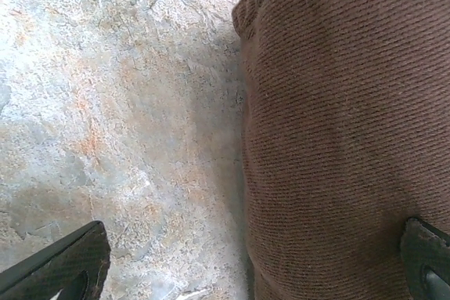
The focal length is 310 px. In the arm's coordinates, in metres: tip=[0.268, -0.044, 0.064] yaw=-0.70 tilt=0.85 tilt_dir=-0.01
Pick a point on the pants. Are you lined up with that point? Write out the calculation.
Pants: at (360, 113)
Where the gripper would land if lowered vertically: (172, 208)
Error right in the picture ~ 0.022 m
Error up in the picture ~ 0.038 m
Picture right, in the arm's axes = (cos(yaw), sin(yaw)) = (cos(-0.70), sin(-0.70)) = (0.765, -0.644)
Picture up, in the arm's axes = (-sin(yaw), cos(yaw)) = (0.644, 0.765)
Move = error right * picture right + error up * picture up = 0.022 * (0.765, -0.644) + 0.038 * (0.644, 0.765) = (0.041, 0.015) m
New position = tip + move = (0.268, -0.044) + (0.041, 0.015) = (0.309, -0.029) m
Distance to move = sqrt(0.041**2 + 0.015**2) = 0.044 m
Lined up (within 0.02 m)? 0.044 >= 0.02, so no
